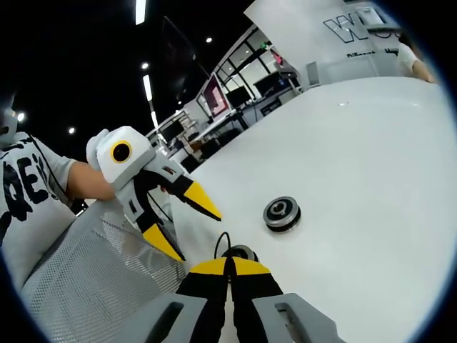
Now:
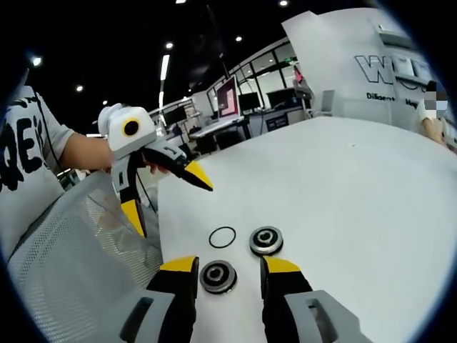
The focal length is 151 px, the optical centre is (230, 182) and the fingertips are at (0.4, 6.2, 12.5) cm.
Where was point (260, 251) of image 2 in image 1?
[276, 224]
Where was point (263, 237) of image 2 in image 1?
[276, 209]
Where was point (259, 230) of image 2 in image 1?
[272, 203]
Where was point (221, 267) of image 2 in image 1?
[237, 252]
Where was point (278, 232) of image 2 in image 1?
[291, 200]
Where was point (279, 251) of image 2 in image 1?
[298, 220]
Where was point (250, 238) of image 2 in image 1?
[264, 214]
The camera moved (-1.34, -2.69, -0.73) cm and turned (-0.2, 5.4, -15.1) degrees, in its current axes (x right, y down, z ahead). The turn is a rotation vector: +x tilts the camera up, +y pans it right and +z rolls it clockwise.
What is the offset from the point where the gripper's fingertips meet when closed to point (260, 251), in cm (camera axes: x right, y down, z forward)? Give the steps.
Same point in image 1: (276, 224)
Lens distortion: too large to triangulate
Estimated depth ≈ 16.3 cm
Right of the camera ≈ 3.6 cm
Down from the camera ≈ 8.1 cm
From the fingertips = (right, down, depth) - fingertips = (3.6, 8.1, 16.3) - (0.4, 6.2, 12.5) = (3.2, 1.9, 3.8) cm
Would closing now pinch that exact spot? no
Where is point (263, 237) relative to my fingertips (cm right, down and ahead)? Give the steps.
Same point in image 1: (276, 209)
Lens distortion: too large to triangulate
Estimated depth ≈ 17.4 cm
Right of the camera ≈ 4.1 cm
Down from the camera ≈ 6.8 cm
From the fingertips = (right, down, depth) - fingertips = (4.1, 6.8, 17.4) - (0.4, 6.2, 12.5) = (3.7, 0.6, 4.9) cm
Would closing now pinch that exact spot? no
